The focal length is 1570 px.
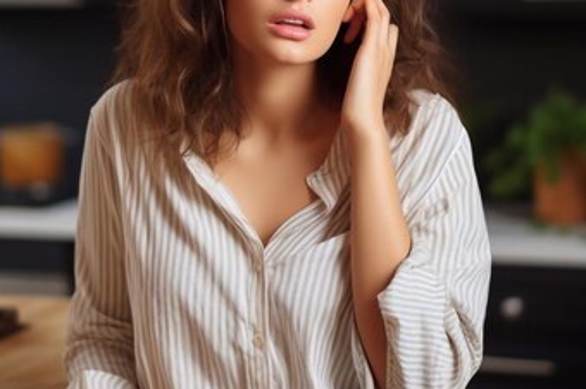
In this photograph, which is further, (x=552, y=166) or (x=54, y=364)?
(x=552, y=166)

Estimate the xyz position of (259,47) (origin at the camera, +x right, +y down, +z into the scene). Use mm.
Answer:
(-44, -192, 2032)

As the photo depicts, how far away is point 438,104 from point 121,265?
490mm

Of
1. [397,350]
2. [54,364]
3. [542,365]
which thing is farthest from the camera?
[542,365]

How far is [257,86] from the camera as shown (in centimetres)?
214

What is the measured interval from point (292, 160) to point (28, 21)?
265 cm

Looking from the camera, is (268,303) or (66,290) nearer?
(268,303)

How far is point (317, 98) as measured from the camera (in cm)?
218

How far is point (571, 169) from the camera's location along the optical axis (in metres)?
3.84

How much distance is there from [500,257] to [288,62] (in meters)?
1.65

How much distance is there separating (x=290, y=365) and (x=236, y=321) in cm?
9

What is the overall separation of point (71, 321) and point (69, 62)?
247 centimetres

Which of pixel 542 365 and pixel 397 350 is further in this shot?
pixel 542 365

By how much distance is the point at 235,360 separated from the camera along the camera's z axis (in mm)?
1994

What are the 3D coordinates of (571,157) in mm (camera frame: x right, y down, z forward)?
(679, -91, 3829)

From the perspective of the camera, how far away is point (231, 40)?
217 cm

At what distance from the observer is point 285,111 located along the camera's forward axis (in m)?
2.15

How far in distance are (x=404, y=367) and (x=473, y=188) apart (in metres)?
0.27

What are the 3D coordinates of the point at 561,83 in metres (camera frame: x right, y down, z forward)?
(0.72, -0.30, 4.20)

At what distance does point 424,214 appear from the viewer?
6.64 ft

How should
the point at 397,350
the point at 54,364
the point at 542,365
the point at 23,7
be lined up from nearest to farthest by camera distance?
1. the point at 397,350
2. the point at 54,364
3. the point at 542,365
4. the point at 23,7

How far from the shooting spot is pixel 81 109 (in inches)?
181

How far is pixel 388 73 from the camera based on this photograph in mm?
2071
